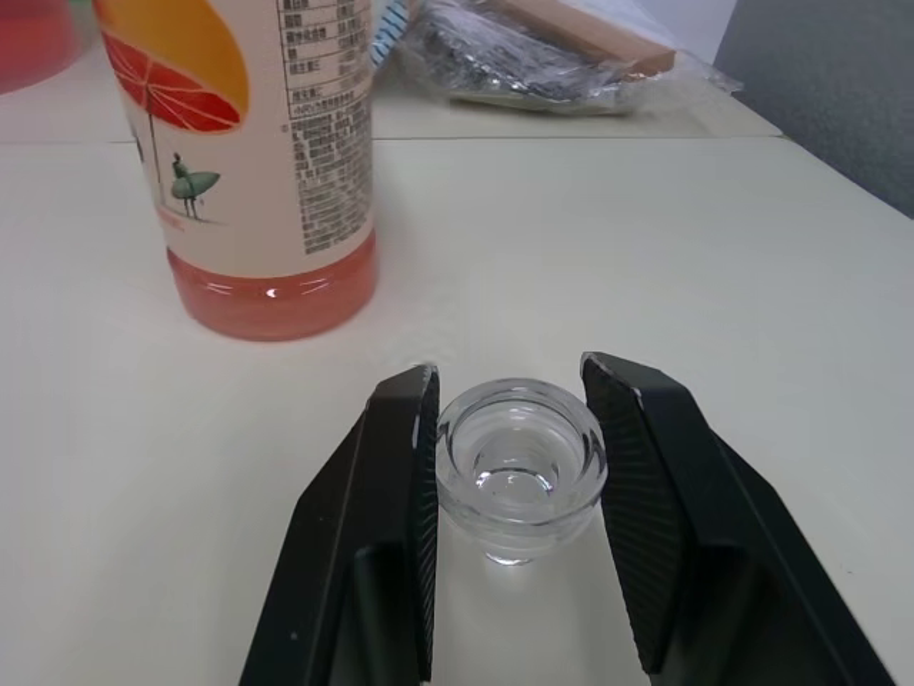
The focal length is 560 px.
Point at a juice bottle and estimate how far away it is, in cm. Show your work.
Location: (264, 159)
Edge pixels: (147, 171), (371, 166)
Size in the image = √((371 − 147)² + (171 − 166)²) = 224 px
Real size ≈ 5.6 cm
Distance from the camera = focal length × real size / size in the image = 560 × 5.6 / 224 = 14.0 cm
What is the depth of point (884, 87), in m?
0.327
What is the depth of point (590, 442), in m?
0.085
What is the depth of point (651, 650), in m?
0.068
